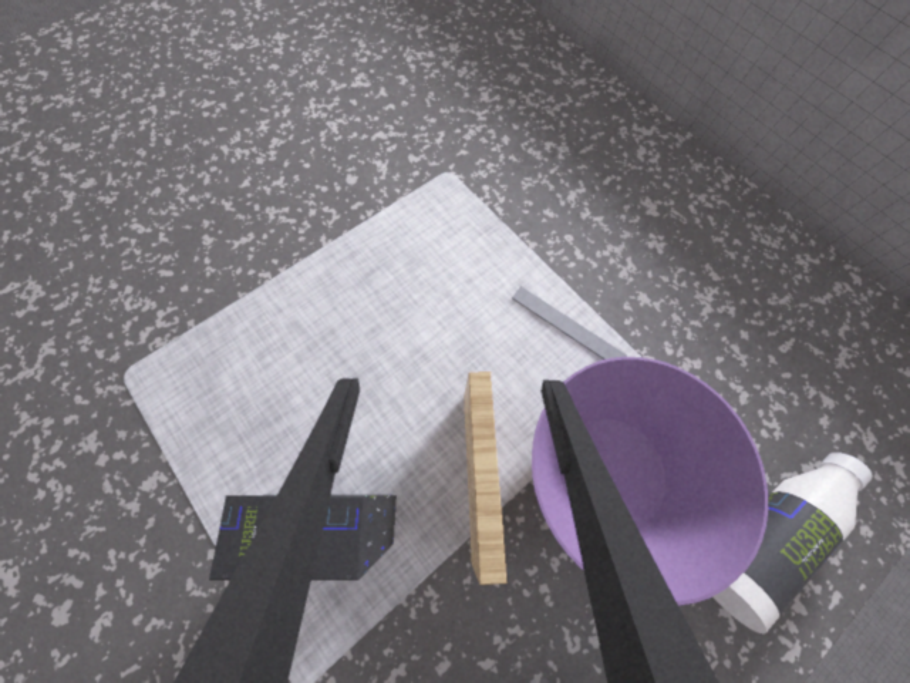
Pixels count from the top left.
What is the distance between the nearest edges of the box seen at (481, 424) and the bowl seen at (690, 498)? About 3cm
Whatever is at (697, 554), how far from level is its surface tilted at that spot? About 61°
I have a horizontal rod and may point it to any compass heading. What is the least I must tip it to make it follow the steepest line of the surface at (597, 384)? About 61°
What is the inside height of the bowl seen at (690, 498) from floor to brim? About 7cm
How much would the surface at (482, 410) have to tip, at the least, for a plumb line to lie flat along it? About 90°
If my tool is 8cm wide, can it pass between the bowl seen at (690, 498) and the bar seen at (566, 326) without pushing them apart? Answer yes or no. No
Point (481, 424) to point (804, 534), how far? About 26cm
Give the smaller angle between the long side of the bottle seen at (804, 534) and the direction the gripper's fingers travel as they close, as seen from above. About 37°
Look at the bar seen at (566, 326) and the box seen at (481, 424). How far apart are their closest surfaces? About 10cm
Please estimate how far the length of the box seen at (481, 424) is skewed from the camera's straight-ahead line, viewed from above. About 6°
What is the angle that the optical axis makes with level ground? About 69°
